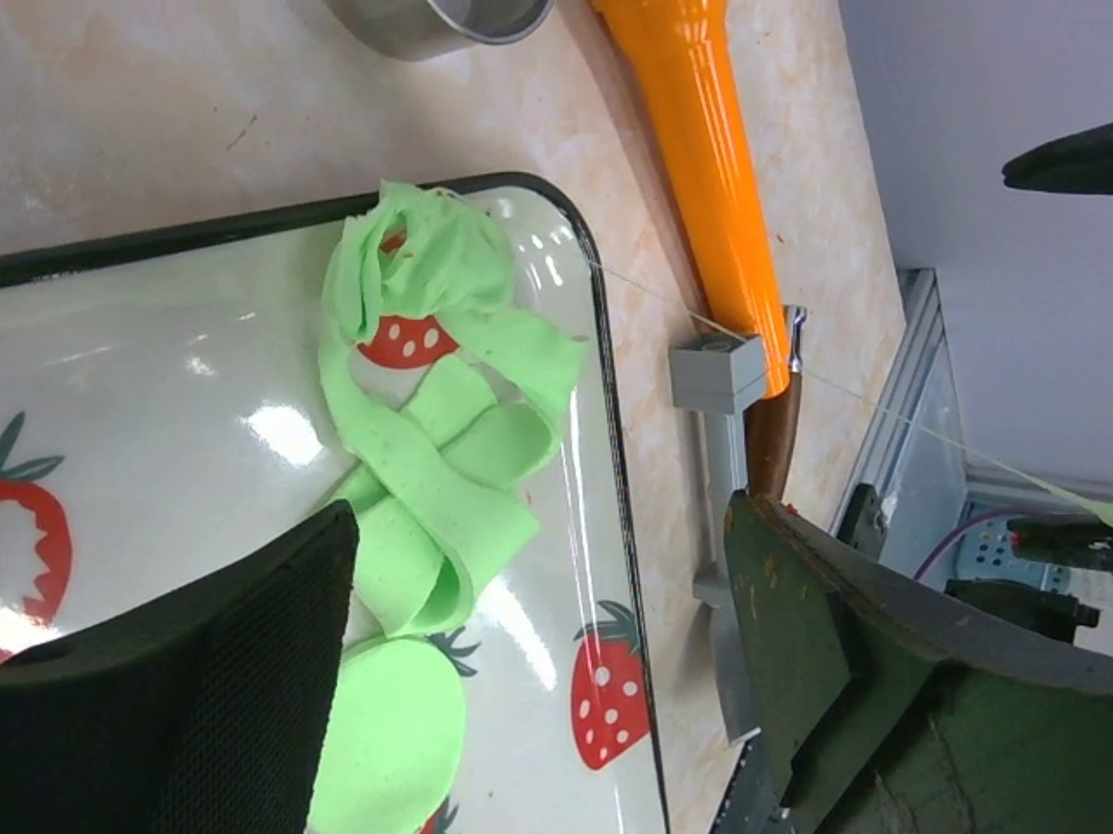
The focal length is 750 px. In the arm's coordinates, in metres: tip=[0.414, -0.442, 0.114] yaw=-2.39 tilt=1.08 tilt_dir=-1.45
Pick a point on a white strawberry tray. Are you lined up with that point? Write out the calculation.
White strawberry tray: at (0, 525)
Spot straight below the gripper: (316, 470)
Gap right in the picture ≈ -0.073 m
Gap up in the picture ≈ -0.004 m
Picture right, in the arm's axes = (cos(yaw), sin(yaw)) = (cos(-2.39), sin(-2.39)) = (-0.731, -0.683)
Picture up, in the arm's axes = (-sin(yaw), cos(yaw)) = (0.683, -0.731)
Move = gap right * picture right + gap up * picture up = -0.073 * (-0.731, -0.683) + (-0.004) * (0.683, -0.731) = (0.051, 0.053) m
Target = tip + move = (0.414, -0.442) + (0.051, 0.053) = (0.465, -0.389) m
Length of the move = sqrt(0.051^2 + 0.053^2) = 0.074 m
Lined up (within 0.02 m)? 0.074 >= 0.02, so no
